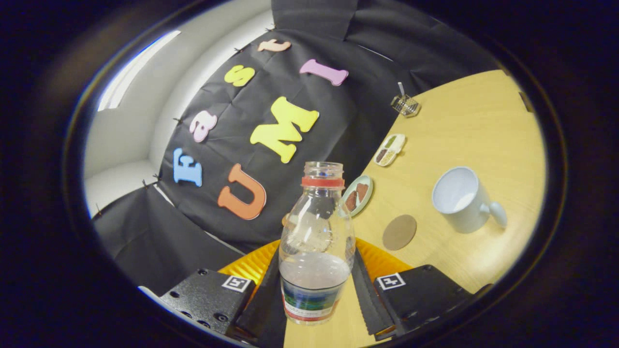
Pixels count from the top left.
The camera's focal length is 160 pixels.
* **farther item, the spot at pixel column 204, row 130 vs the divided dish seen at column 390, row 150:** The spot at pixel column 204, row 130
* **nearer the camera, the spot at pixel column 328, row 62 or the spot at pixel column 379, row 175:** The spot at pixel column 379, row 175
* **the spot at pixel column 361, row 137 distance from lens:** 80.0 cm
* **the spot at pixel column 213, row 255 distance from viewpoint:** 66.7 cm
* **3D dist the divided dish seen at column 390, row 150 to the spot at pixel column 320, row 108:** 45.5 cm
